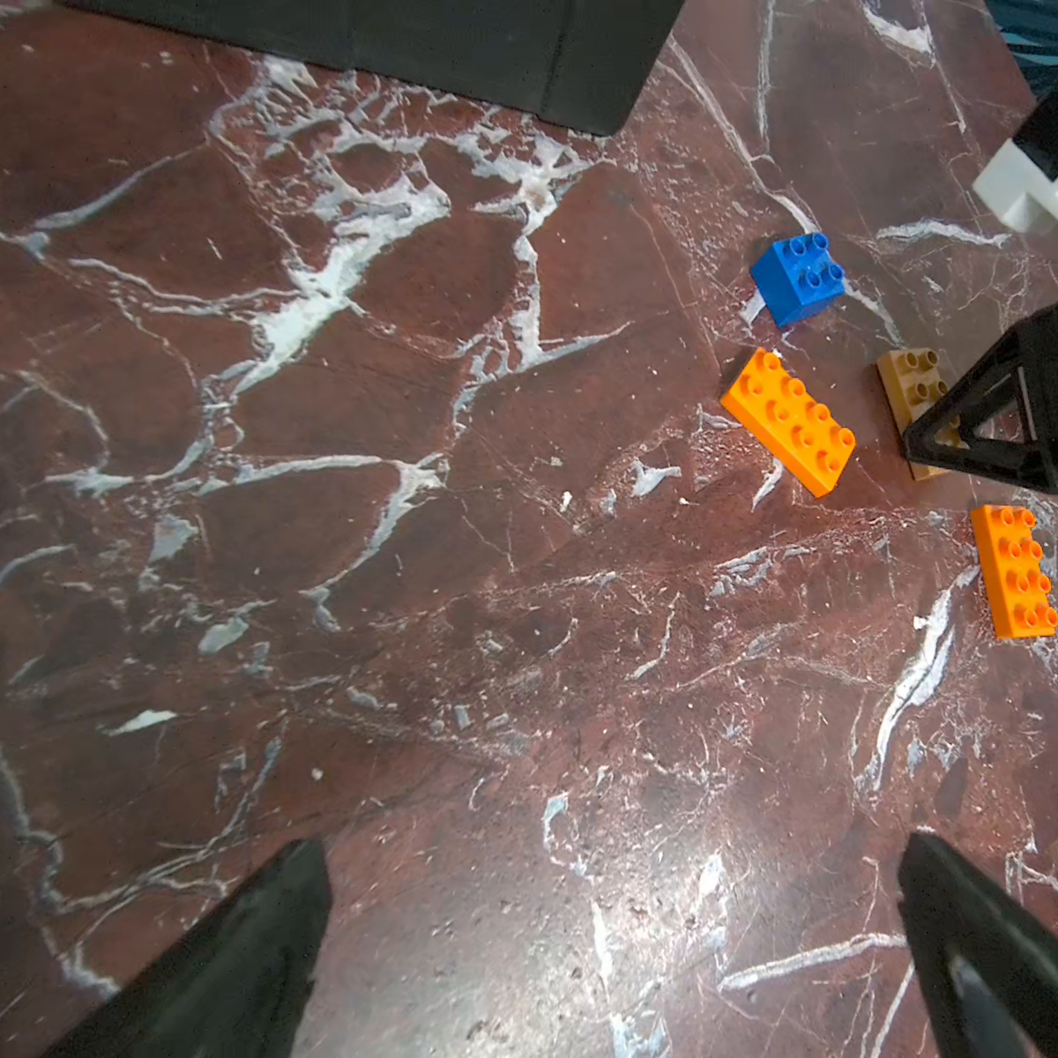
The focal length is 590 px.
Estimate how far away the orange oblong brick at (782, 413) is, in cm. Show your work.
Physical size ≈ 6.3 cm
Endpoints: (741, 372), (841, 472)
Size in pixels = √((841 - 741)² + (472 - 372)²) = 141 px
Depth = focal length · physical size / size in pixels = 590 · 6.3 / 141 = 26.4 cm
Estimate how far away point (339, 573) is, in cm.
19.3
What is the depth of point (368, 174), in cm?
23.1
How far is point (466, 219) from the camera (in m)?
0.243
